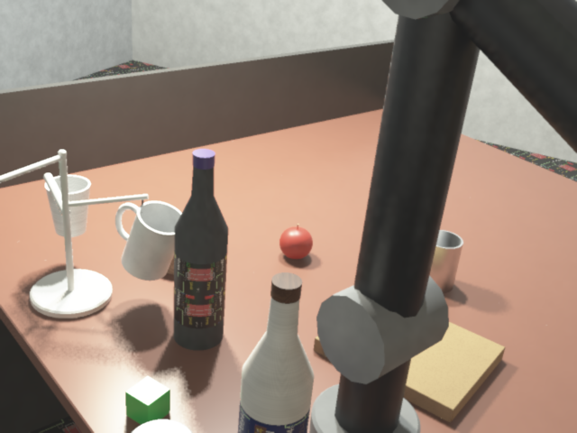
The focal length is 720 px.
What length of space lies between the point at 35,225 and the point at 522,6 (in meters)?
1.035

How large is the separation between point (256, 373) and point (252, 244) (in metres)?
0.645

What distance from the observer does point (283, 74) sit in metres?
1.835

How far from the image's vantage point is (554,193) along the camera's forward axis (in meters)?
1.688

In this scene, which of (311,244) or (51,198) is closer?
(51,198)

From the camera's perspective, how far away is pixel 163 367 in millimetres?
1026

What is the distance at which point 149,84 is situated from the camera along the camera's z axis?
5.243 feet

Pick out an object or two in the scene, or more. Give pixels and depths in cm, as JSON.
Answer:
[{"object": "mug", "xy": [147, 243], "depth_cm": 106.6}, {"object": "block", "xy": [147, 401], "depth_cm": 90.5}, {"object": "bottle", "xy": [200, 262], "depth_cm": 99.5}]

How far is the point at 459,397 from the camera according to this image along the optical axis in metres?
0.985

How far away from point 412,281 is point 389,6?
11.59 inches

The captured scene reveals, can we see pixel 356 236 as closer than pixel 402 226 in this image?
No

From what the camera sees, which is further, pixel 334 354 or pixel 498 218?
pixel 498 218

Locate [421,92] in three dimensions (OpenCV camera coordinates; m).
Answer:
(0.126, -0.118, 0.680)

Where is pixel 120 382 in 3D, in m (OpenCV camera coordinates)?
(-0.232, 0.229, 0.992)

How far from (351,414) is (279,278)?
10.58 inches

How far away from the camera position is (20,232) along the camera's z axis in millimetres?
1328

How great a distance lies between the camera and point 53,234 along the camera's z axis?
52.32 inches

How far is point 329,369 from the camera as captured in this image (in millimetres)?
1053
